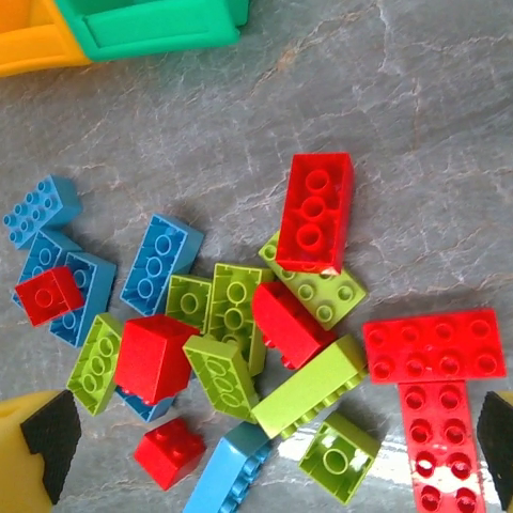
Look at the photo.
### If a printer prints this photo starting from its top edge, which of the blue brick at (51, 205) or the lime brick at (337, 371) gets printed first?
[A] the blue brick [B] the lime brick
[A]

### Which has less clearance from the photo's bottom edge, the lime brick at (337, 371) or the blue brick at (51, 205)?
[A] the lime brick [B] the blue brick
[A]

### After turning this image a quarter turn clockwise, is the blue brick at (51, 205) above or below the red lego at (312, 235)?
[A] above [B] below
[A]

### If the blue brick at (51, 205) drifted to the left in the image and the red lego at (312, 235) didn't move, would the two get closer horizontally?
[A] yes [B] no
[B]

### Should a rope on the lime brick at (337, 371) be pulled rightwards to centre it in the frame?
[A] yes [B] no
[B]

